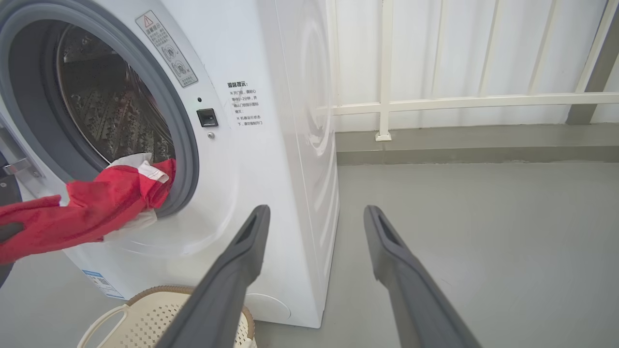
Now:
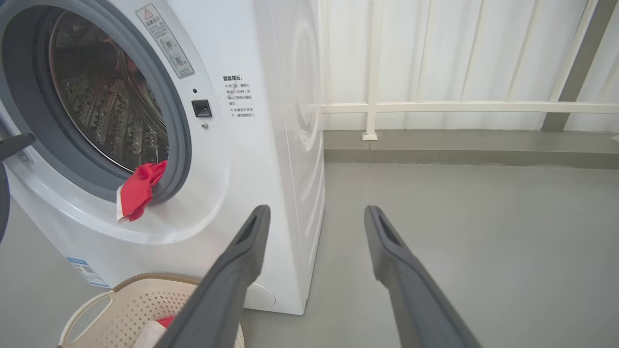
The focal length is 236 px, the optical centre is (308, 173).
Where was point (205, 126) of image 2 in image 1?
[211, 136]
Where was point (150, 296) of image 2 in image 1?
[164, 309]
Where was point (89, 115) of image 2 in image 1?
[100, 127]
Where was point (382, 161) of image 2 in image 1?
[397, 162]
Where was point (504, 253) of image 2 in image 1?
[534, 258]
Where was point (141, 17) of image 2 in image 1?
[141, 25]
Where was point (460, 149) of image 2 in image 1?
[479, 146]
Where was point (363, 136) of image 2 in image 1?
[377, 137]
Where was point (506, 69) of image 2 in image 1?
[525, 61]
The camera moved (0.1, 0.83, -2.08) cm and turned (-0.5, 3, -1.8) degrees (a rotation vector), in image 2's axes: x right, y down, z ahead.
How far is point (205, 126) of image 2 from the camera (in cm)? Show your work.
Match in image 1: (211, 136)
Lens distortion: small
Without the rotation = (211, 136) rotated by (0.5, -3, 1.8) degrees = (197, 130)
Shift in x = 197 − 205 = -8 px, too small to triangulate
Estimated depth ≈ 30.9 cm
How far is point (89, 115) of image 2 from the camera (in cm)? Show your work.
Match in image 1: (100, 127)
Lens distortion: too large to triangulate
Estimated depth ≈ 48.9 cm
